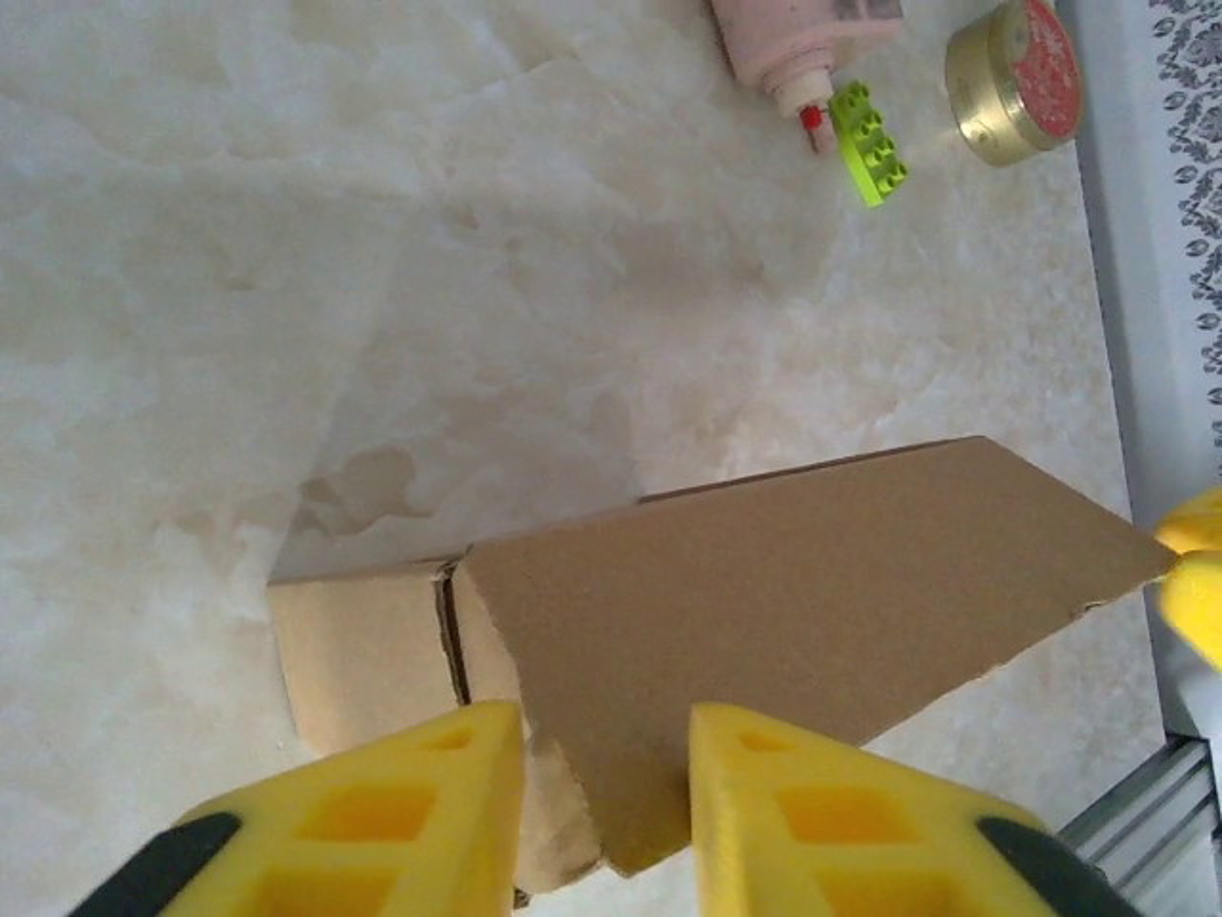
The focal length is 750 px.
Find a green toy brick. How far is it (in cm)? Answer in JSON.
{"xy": [869, 144], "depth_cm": 41.7}
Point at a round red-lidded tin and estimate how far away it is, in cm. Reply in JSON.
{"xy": [1012, 79], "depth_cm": 45.7}
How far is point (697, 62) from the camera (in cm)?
36.1
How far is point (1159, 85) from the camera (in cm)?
59.8
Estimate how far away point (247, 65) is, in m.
0.245
